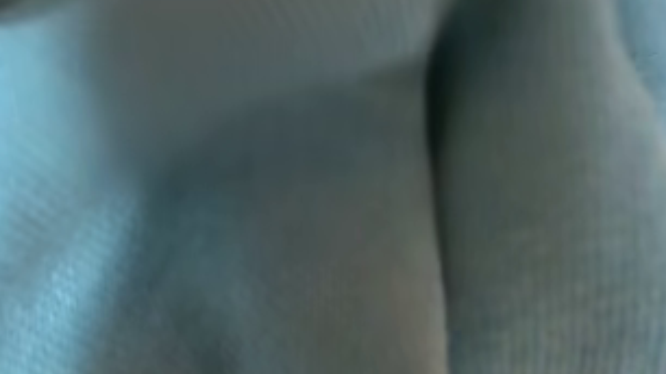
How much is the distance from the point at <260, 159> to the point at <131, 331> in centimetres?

2 cm.

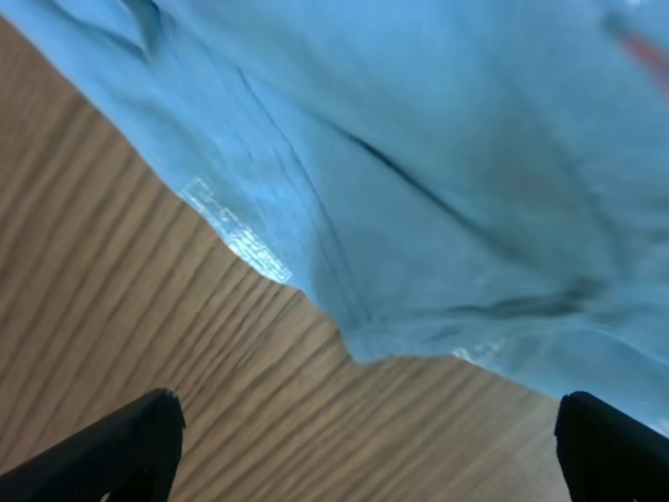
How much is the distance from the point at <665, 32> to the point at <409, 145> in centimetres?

9 cm.

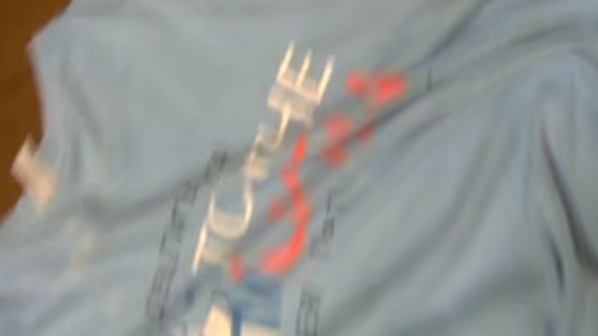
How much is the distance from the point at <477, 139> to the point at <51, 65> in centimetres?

31 cm.

